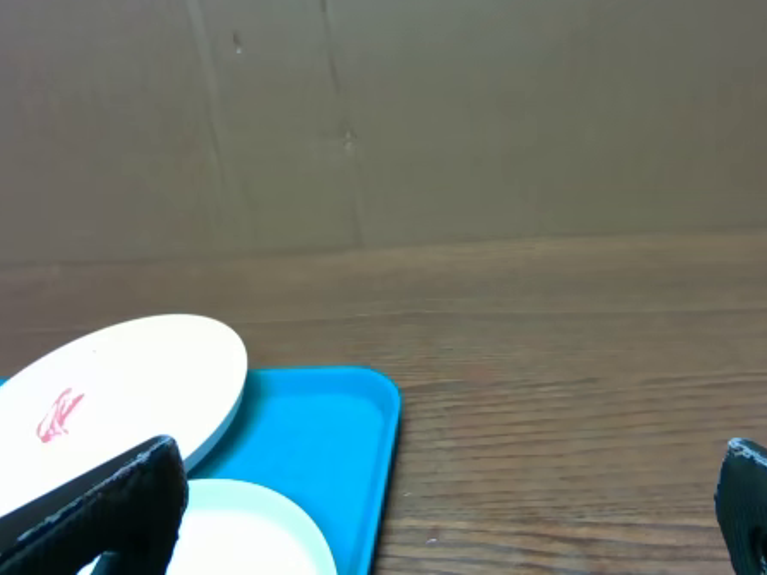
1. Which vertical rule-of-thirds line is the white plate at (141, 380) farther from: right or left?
right
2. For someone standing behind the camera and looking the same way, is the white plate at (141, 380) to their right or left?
left
